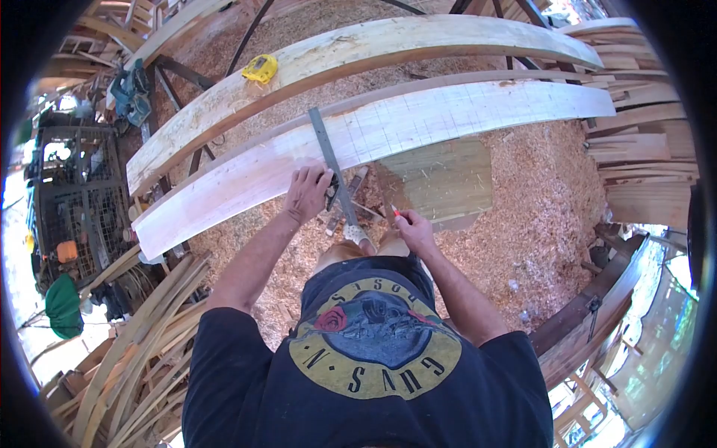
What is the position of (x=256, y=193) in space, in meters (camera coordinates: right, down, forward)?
(-0.243, -0.106, 0.533)

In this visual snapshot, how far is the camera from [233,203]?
0.54m

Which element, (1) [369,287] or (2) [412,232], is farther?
(2) [412,232]

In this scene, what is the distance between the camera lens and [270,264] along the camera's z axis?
1.355 feet

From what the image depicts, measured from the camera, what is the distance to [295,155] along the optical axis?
0.51 meters

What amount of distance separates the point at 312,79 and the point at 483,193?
659mm

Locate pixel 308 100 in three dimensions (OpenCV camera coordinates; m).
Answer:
(-0.273, -0.821, 1.197)

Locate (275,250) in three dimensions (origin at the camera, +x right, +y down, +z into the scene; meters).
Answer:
(-0.154, 0.028, 0.436)

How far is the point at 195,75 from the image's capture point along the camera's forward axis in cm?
79.1

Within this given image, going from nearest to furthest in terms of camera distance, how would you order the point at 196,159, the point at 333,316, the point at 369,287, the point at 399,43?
the point at 333,316, the point at 369,287, the point at 399,43, the point at 196,159

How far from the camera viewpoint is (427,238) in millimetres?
513

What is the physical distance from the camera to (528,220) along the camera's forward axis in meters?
1.23

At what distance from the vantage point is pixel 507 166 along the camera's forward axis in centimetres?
124.0

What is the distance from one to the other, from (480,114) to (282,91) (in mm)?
507

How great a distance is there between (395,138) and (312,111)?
207 mm

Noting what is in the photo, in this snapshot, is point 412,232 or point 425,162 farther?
point 425,162

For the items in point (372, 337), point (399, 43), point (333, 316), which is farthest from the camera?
point (399, 43)

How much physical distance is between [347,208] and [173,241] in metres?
0.55

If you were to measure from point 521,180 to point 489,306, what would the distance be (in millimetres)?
1321

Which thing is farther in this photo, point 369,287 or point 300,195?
point 300,195

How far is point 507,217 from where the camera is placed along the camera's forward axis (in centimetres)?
126.5

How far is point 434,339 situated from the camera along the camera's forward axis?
256mm

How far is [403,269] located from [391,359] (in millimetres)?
352
